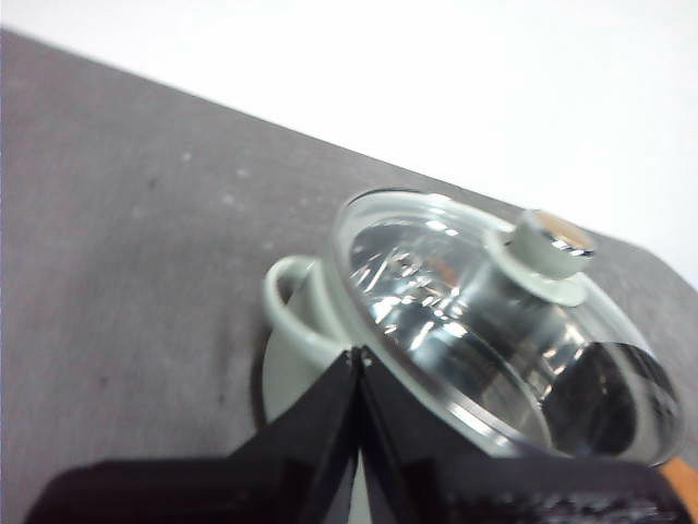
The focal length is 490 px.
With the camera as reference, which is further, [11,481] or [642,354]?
[642,354]

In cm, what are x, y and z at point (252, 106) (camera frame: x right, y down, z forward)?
(-16.0, -23.9, 75.6)

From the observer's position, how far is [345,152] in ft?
2.643

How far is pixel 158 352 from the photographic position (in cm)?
34.5

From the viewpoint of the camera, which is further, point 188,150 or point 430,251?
point 188,150

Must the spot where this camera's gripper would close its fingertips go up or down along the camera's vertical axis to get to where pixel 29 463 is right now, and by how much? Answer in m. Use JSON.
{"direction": "down", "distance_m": 0.077}

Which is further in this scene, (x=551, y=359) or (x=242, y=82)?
(x=242, y=82)

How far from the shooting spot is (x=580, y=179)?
975 millimetres

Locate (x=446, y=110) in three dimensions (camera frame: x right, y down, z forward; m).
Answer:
(0.148, -0.253, 0.825)

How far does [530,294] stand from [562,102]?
0.694 metres

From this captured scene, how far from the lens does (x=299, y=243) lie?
530 millimetres

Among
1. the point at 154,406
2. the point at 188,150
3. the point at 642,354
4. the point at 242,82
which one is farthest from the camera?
the point at 242,82

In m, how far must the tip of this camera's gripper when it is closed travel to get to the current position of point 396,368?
0.100

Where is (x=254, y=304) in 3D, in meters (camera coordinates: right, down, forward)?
(-0.088, 0.035, 0.425)

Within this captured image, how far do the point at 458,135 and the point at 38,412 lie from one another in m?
0.745

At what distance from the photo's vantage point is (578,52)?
31.65 inches

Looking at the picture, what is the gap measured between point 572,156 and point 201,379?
83.1cm

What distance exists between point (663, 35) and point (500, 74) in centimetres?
27.8

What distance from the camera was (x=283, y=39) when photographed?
70.7 cm

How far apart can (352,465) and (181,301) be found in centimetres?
31.3

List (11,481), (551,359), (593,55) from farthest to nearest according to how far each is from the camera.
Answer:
(593,55) > (551,359) > (11,481)

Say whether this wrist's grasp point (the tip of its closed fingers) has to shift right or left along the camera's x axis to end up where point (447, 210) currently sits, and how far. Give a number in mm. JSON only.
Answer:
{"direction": "right", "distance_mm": 72}

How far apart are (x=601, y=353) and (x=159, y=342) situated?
320mm

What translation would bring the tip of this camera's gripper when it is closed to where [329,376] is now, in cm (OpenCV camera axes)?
(-0.6, -0.2, -2.3)

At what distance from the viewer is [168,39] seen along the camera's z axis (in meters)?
0.678

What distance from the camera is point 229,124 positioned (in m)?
0.692

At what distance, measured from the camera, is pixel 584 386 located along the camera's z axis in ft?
1.203
